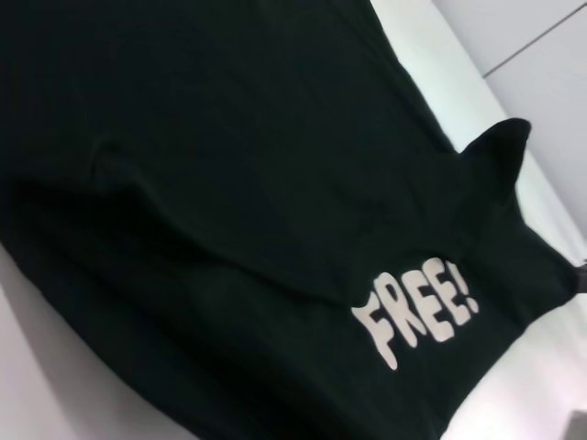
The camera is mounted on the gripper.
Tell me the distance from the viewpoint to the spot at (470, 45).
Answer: Maybe 90.4 cm.
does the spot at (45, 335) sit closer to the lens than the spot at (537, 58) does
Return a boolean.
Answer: True
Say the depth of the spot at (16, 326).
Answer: It's about 19.5 cm away.
